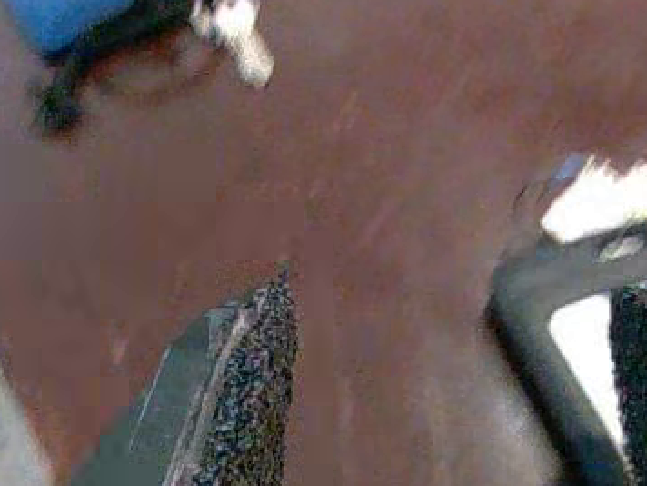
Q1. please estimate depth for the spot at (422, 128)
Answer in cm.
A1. Its depth is about 19.4cm.

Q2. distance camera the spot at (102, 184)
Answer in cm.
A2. It's roughly 20.3cm from the lens.

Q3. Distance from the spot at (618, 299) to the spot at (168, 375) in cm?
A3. Roughly 6.6cm.

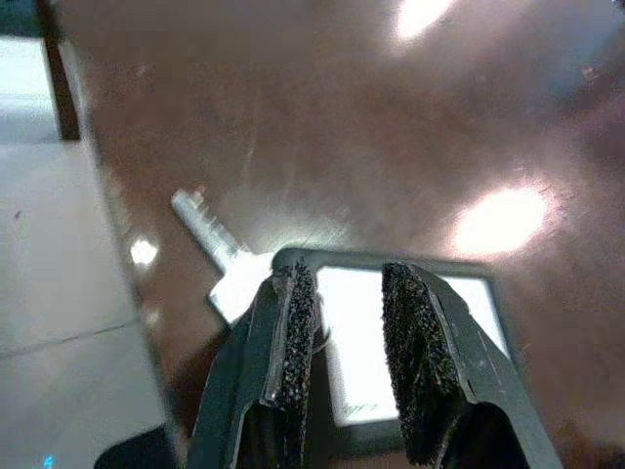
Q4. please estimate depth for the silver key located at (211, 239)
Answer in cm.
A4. Its depth is about 13.1cm.

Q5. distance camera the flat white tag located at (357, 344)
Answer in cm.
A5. It's roughly 12.0cm from the lens.

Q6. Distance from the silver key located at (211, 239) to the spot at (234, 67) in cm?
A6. Roughly 9.7cm.

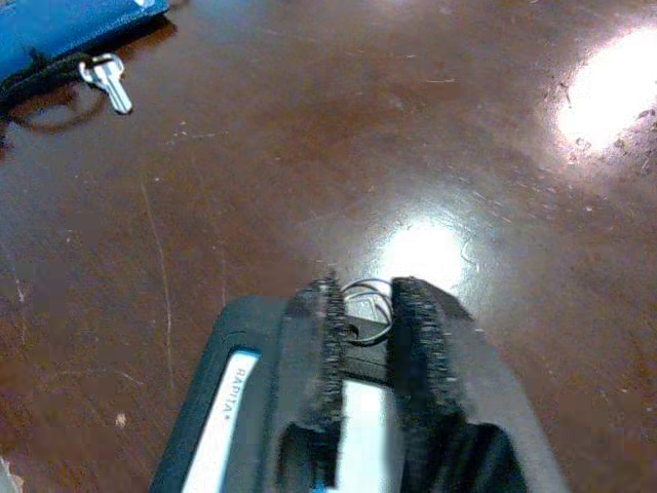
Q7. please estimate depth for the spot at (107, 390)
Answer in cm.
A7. Its depth is about 11.4cm.

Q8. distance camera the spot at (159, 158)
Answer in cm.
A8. It's roughly 16.8cm from the lens.

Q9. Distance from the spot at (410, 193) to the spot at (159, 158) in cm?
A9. Roughly 10.1cm.

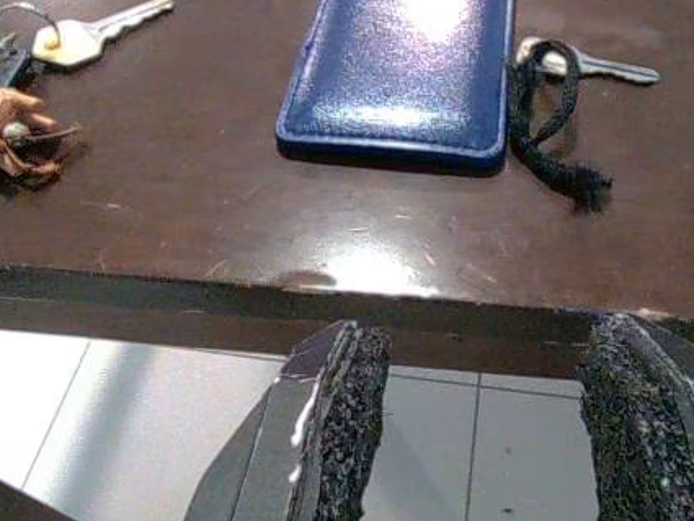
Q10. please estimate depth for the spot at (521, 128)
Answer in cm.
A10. Its depth is about 20.1cm.

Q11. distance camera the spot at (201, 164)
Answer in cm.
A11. It's roughly 20.8cm from the lens.

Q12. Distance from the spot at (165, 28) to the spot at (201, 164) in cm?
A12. Roughly 7.2cm.

